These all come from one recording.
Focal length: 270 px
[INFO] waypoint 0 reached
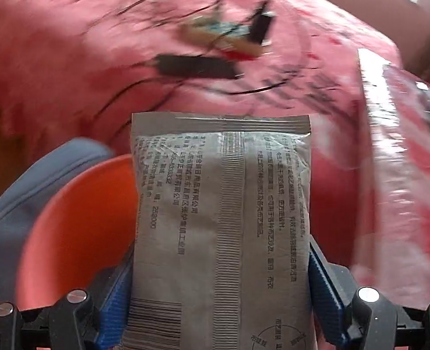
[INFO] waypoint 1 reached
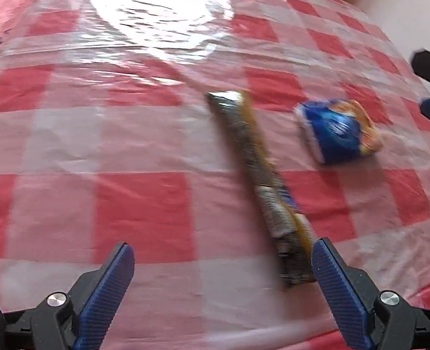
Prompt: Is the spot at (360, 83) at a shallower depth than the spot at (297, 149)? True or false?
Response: False

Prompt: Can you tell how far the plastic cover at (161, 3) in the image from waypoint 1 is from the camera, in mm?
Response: 270 mm

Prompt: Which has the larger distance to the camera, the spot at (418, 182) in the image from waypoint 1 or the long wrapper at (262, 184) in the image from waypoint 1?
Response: The spot at (418, 182) in the image from waypoint 1

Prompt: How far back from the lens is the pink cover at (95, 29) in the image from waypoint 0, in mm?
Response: 426 mm

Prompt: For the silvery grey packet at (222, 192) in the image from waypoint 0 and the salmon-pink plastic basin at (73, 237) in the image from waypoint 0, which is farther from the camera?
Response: The salmon-pink plastic basin

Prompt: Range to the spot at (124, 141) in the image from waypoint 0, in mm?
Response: 335 mm

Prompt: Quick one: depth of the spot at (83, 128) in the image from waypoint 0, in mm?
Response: 364 mm

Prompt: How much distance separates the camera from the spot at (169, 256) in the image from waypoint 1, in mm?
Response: 139 mm

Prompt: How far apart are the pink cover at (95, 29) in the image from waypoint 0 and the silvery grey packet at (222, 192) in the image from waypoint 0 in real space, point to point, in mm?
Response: 486 mm

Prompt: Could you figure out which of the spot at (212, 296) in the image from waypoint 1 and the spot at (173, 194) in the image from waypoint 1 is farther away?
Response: The spot at (173, 194) in the image from waypoint 1

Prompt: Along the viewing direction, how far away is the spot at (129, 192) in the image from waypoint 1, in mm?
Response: 153 mm

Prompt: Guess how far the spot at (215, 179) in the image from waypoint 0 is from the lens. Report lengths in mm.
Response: 109 mm

